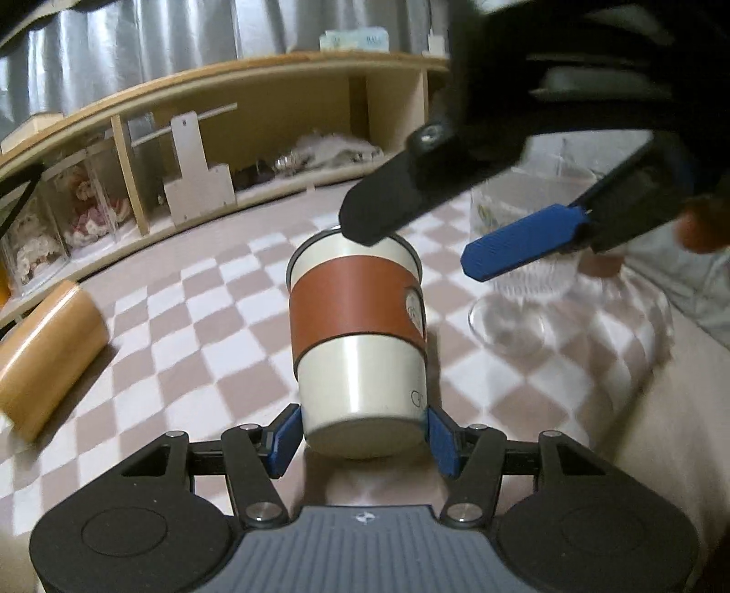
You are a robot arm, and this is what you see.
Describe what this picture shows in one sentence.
A black gripper with blue-tipped fingers is around a cream cup with a brown band, above a brown and white checkered surface with other objects and a wooden shelf behind it.
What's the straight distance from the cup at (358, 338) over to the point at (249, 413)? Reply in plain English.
It's about 10.3 cm.
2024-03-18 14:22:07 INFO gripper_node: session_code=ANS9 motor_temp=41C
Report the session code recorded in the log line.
The session code is ANS9.
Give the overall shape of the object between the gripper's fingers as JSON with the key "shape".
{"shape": "roughly cylindrical"}
